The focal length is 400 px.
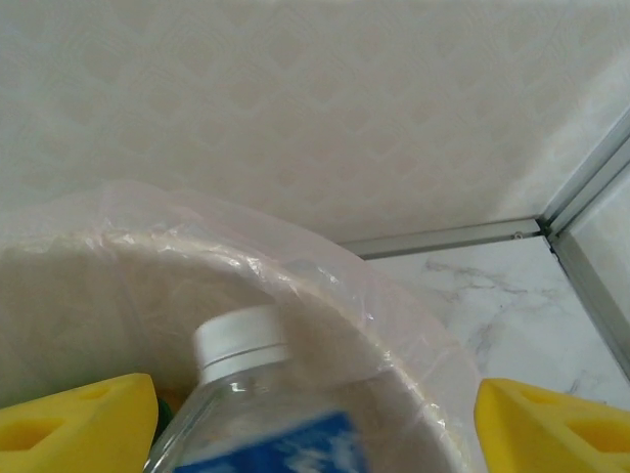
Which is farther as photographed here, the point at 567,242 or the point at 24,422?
the point at 567,242

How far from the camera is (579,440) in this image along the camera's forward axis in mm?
62

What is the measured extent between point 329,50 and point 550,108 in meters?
0.245

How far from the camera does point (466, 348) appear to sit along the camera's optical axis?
446mm

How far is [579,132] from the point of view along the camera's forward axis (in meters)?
0.441

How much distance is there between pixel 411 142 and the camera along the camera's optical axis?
40.3cm

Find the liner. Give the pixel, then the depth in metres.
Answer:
(324,260), 0.154 metres

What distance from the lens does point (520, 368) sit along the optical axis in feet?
1.432

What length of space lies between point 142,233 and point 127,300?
2.08 inches

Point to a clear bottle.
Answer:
(264, 404)

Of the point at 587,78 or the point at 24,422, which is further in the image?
the point at 587,78

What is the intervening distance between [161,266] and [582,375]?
467 mm

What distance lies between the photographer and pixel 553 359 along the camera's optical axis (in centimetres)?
44.3

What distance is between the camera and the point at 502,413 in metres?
0.081

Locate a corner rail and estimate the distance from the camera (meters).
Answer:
(580,189), 0.514 meters

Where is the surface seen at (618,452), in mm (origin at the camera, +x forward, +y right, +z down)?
(67, 51, 37)

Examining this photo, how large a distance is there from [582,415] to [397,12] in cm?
28.9

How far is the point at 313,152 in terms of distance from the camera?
0.386 metres

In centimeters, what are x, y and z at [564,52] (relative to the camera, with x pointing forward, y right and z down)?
(34.7, 21.5, -15.8)

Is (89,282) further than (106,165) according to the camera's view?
No
